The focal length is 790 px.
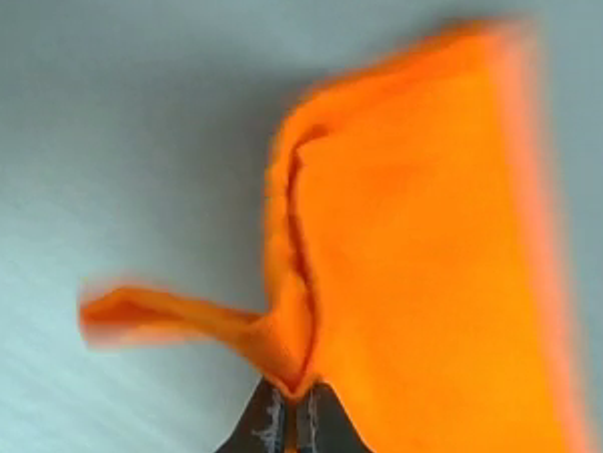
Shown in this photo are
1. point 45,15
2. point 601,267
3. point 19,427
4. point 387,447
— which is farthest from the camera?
point 601,267

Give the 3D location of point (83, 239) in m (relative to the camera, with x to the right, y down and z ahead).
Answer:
(-0.080, 0.005, 0.289)

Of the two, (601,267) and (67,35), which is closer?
(67,35)

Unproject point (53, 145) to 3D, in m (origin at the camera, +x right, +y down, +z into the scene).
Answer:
(-0.086, -0.028, 0.278)

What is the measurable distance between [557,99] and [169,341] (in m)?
0.213

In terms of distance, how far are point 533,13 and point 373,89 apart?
0.297 feet

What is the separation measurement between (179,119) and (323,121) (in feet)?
0.193

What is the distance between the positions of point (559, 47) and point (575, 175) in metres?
0.063

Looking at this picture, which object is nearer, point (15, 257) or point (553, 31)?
point (15, 257)

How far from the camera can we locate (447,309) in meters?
0.361

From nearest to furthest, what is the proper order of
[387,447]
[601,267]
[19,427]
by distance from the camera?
[19,427], [387,447], [601,267]

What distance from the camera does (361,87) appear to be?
0.321 metres

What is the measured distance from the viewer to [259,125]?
0.310 meters

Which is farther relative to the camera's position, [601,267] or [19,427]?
[601,267]

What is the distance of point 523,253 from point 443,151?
71mm

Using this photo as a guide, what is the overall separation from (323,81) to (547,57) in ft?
0.381

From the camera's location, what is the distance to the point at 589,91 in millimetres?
382

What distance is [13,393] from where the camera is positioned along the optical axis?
0.288 m

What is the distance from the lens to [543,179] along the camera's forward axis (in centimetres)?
38.1

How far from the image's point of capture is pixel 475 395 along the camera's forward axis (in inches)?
14.95

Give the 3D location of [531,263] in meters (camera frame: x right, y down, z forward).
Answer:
(0.112, 0.018, 0.379)

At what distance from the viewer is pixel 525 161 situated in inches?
14.72

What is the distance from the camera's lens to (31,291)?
11.18 inches
